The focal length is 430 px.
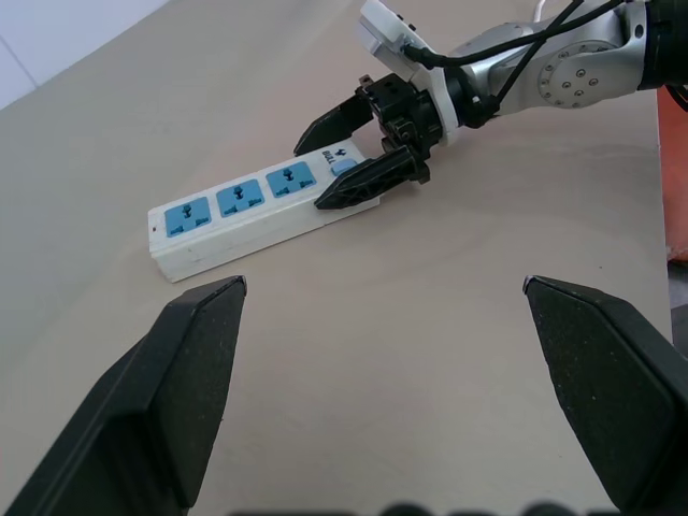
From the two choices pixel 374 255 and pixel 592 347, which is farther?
pixel 374 255

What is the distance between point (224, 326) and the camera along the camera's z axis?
3.44 inches

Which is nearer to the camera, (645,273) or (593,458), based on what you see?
(593,458)

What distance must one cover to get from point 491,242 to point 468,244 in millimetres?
17

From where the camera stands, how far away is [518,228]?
31.0 cm

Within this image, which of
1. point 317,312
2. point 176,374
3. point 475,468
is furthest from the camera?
point 317,312

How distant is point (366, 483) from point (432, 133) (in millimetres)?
224

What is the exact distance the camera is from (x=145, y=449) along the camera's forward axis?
6.1 cm

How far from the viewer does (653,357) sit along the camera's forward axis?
64 mm

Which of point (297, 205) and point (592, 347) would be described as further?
point (297, 205)

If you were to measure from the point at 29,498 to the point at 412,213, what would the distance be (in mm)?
301

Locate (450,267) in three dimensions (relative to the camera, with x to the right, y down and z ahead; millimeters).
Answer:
(75, 6, 297)

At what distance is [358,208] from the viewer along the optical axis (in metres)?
0.33

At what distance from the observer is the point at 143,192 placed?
1.251 ft

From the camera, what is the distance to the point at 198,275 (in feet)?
1.03

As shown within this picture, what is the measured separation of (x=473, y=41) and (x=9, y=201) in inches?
17.36

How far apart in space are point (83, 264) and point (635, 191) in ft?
1.41

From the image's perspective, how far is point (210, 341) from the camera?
0.08 metres

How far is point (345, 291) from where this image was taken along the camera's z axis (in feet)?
0.96

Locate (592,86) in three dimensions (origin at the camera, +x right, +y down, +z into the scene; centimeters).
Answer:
(16.6, -11.5, 27.8)

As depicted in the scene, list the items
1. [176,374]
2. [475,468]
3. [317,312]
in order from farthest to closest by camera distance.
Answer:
[317,312], [475,468], [176,374]

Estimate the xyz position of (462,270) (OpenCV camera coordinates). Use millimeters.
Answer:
(83, 8, 294)

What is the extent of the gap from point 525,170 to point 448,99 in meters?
0.10
